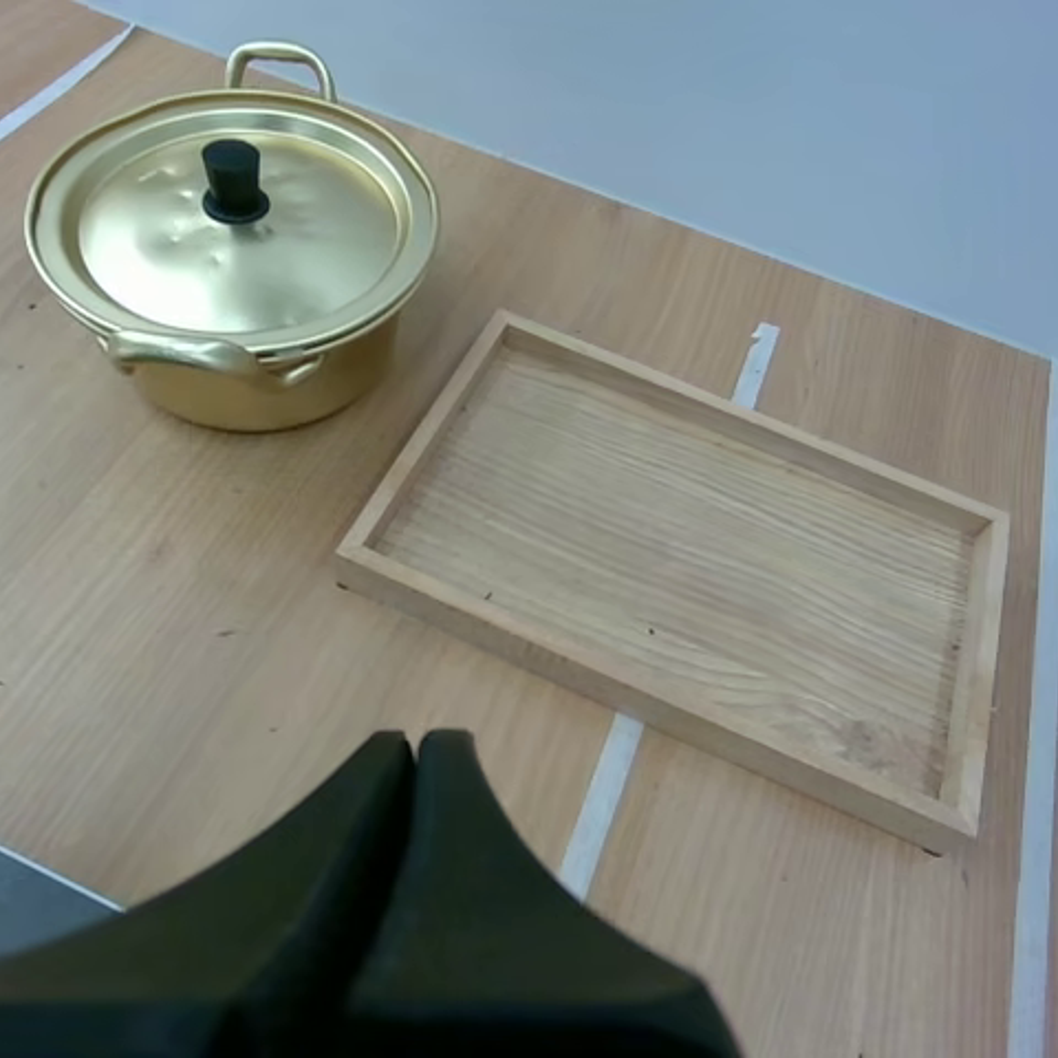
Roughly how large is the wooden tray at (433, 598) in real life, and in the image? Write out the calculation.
True size ≈ 26.0 cm
Opposite edges: (414, 432), (992, 693)
Apparent size = √((992 - 414)² + (693 - 432)²) = 634 px
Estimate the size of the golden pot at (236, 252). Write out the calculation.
True size ≈ 16.7 cm
Opposite edges: (133, 110), (372, 384)
Apparent size = √((372 - 133)² + (384 - 110)²) = 364 px
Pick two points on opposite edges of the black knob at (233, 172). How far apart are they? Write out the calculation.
True size ≈ 3.2 cm
Opposite edges: (232, 139), (236, 222)
Apparent size = √((236 - 232)² + (222 - 139)²) = 83 px
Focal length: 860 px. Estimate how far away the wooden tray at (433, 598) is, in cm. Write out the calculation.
Depth = focal length × true size / apparent size = 860 × 26.0 / 634 = 35.3 cm
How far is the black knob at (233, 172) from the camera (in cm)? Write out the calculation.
Depth = focal length × true size / apparent size = 860 × 3.2 / 83 = 33.2 cm
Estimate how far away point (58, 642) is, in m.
0.328
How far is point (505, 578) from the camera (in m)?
0.357
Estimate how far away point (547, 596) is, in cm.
35.5
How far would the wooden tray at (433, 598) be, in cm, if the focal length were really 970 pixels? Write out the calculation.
Depth = focal length × true size / apparent size = 970 × 26.0 / 634 = 39.8 cm
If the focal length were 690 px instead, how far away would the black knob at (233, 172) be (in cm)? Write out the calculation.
Depth = focal length × true size / apparent size = 690 × 3.2 / 83 = 26.6 cm
